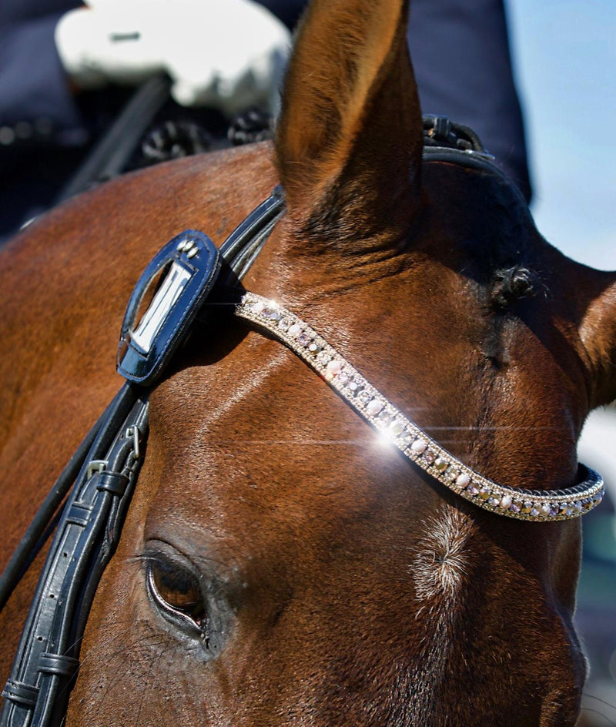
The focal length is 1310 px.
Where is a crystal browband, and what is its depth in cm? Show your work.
Pixel: (410, 431)
Opposite edges: (238, 308), (570, 517)
Size in the image = sqrt((570 - 238)^2 + (517 - 308)^2) = 392 px
True size ≈ 23.0 cm
Depth = focal length * true size / size in the image = 1310 * 23.0 / 392 = 76.9 cm
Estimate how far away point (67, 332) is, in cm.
100.6
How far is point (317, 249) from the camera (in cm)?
79.9
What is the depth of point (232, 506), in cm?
74.7
